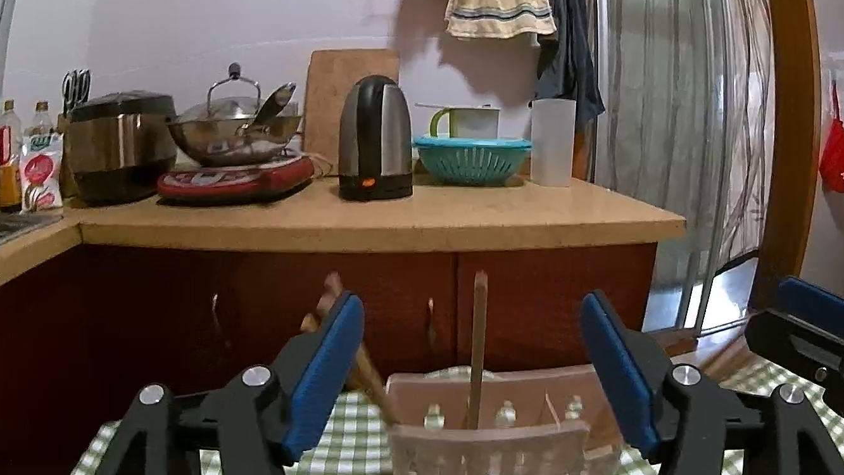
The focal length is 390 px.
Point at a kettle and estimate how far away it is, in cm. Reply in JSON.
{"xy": [377, 170], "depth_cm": 68.4}
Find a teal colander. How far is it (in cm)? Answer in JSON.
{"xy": [461, 161], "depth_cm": 84.9}
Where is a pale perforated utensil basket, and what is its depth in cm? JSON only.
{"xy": [542, 470], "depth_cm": 22.8}
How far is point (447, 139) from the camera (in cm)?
83.2
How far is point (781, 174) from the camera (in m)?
1.61
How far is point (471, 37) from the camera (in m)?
1.00
